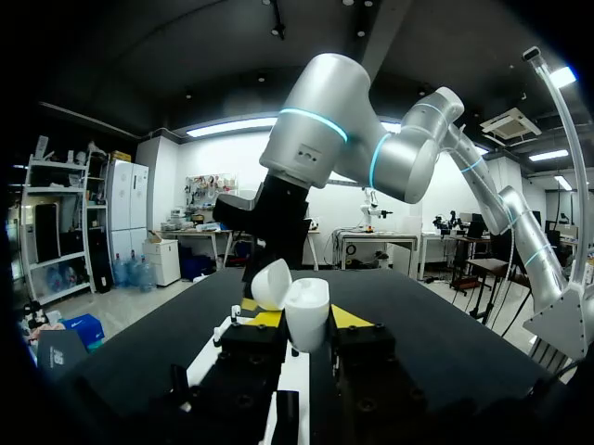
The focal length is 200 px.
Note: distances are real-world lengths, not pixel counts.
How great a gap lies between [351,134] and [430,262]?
12.327 ft

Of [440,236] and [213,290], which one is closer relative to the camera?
[213,290]

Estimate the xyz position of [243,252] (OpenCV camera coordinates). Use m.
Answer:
(-0.962, 0.276, 2.698)

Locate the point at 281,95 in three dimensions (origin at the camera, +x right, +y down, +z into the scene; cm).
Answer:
(-47.3, -225.5, 260.8)

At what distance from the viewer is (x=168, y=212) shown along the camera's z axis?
2.988 metres

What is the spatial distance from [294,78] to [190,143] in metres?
2.364

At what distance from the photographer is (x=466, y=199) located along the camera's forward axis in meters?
3.086

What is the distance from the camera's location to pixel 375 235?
224.2 centimetres

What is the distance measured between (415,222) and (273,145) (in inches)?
118.11

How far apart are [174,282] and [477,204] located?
5817 mm

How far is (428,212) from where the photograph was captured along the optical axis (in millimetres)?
3117

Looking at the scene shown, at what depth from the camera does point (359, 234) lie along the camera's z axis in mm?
2343

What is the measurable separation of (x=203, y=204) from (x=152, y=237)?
1.289 meters

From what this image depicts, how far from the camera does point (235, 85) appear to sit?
2.419 m

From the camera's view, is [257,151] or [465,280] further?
[257,151]

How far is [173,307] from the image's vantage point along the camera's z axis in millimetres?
346

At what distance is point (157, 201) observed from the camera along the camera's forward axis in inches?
104.74

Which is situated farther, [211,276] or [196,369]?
[211,276]

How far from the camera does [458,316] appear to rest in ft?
1.006

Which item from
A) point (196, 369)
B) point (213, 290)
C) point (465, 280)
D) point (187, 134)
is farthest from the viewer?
point (187, 134)

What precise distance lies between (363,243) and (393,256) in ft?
2.110

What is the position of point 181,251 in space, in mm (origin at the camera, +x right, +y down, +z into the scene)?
(-2129, 302, 2719)

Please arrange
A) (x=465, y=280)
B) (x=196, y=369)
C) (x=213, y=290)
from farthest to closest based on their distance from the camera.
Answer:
(x=465, y=280)
(x=213, y=290)
(x=196, y=369)
